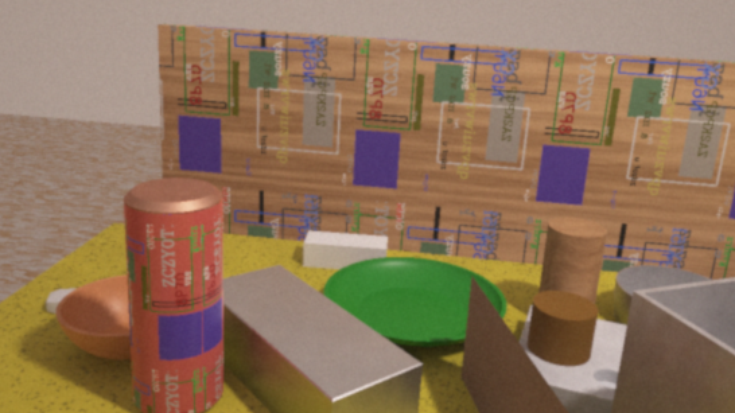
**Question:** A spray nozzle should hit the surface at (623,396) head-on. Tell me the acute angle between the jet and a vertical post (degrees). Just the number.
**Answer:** 90

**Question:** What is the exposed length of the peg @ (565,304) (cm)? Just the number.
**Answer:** 3

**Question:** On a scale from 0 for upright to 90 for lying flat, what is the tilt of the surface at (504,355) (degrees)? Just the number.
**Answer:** 0

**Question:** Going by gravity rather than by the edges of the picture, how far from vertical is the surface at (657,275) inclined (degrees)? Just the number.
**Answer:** 2

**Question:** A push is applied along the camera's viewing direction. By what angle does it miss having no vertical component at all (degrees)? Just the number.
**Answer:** 19

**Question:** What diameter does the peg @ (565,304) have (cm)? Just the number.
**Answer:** 4

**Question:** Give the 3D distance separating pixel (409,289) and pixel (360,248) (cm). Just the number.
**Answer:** 6

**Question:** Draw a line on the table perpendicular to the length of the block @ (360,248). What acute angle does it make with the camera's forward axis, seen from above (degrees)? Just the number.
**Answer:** 4

